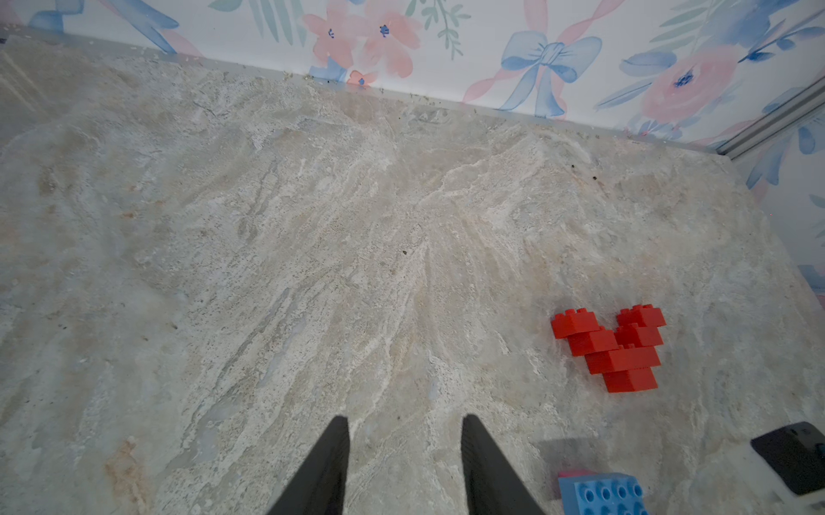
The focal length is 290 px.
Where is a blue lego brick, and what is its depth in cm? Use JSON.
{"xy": [603, 494], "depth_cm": 23.0}
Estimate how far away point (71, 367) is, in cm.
21.4
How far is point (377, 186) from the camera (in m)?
0.343
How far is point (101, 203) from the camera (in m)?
0.264
